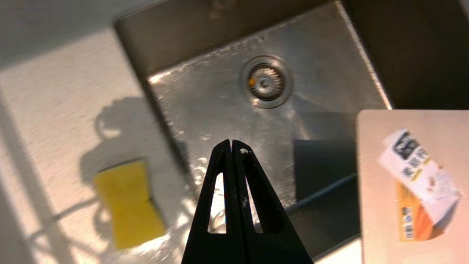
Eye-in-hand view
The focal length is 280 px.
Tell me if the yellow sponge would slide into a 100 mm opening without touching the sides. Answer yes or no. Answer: yes
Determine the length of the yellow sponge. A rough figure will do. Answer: Best guess, 95 mm.
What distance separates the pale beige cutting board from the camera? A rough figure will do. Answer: About 367 mm from the camera.
